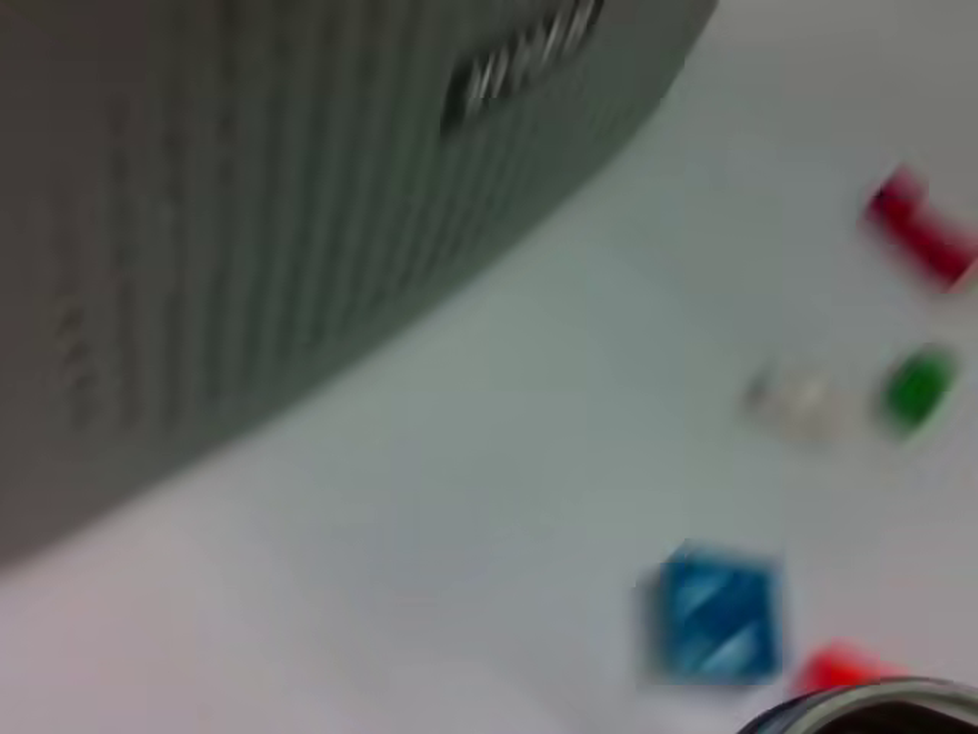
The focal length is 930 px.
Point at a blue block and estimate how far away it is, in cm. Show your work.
Position in the image: (718, 597)
Opposite edges: (719, 552), (719, 682)
Size in the image = 682 − 552 = 130 px
Actual size ≈ 3.7 cm
Distance from the camera = focal length × actual size ÷ size in the image = 930 × 3.7 ÷ 130 = 26.5 cm
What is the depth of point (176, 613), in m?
0.24
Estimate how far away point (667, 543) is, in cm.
28.7
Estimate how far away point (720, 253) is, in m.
0.36
